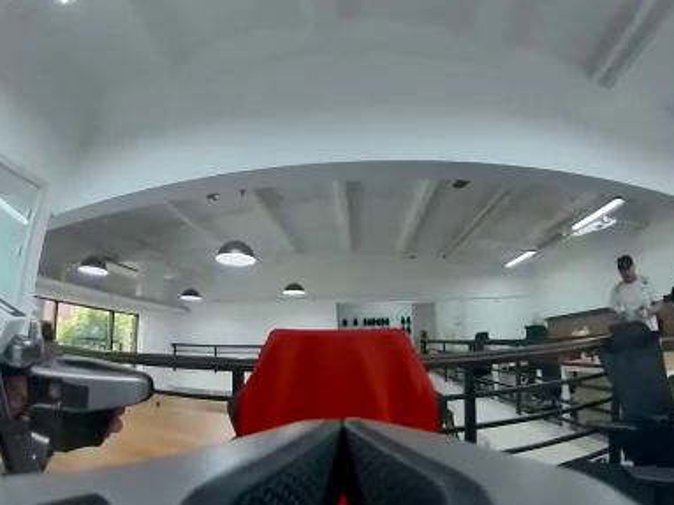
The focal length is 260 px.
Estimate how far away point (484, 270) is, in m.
6.294
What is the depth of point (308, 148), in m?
1.717
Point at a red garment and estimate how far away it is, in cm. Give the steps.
Pixel: (337, 377)
Edges: (244, 382), (429, 379)
Apparent span = sqrt((429 - 244)^2 + (382 - 379)^2) = 185 px
Actual span: about 36.4 cm
Depth = focal length * actual span / apparent span = 260 * 36.4 / 185 = 51.2 cm
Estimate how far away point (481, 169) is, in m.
1.680
